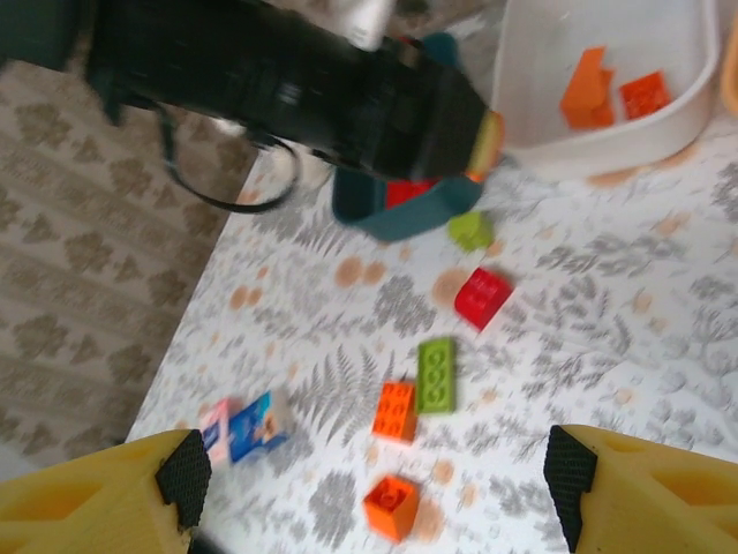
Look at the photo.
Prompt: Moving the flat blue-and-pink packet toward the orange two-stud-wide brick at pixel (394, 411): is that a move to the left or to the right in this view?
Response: Right.

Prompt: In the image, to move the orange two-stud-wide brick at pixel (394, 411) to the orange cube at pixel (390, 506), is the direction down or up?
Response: Down.

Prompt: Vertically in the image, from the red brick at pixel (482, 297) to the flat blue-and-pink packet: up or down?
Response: Down.

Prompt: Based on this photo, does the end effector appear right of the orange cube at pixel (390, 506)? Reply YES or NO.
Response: NO.

